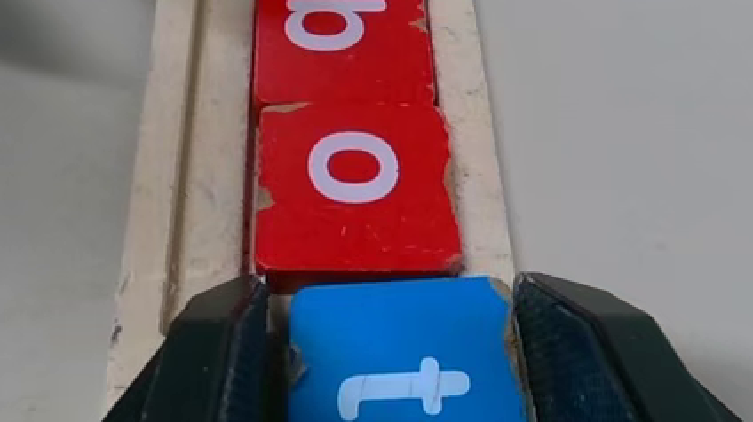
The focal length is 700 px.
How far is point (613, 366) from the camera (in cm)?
7.6
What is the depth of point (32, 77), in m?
0.13
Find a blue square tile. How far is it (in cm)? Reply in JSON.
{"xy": [407, 410], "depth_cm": 8.8}
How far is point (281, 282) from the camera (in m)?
0.10
